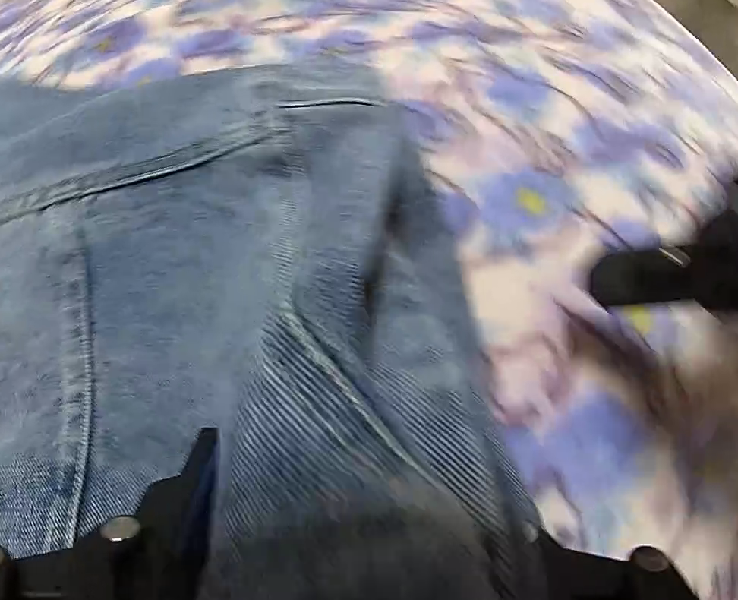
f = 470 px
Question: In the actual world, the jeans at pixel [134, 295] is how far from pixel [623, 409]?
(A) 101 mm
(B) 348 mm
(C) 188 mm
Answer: (C) 188 mm

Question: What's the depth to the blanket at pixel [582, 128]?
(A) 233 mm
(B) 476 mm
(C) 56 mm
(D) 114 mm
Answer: (A) 233 mm

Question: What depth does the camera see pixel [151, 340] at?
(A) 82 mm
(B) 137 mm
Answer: (B) 137 mm

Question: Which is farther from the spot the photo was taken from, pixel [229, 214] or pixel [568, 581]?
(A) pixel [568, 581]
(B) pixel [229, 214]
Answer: (B) pixel [229, 214]

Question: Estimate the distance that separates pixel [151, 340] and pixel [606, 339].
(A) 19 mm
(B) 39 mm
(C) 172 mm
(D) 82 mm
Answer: (C) 172 mm

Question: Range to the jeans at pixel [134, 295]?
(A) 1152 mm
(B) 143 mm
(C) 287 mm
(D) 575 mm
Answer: (B) 143 mm

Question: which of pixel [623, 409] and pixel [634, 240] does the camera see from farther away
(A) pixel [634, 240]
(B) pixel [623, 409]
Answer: (A) pixel [634, 240]

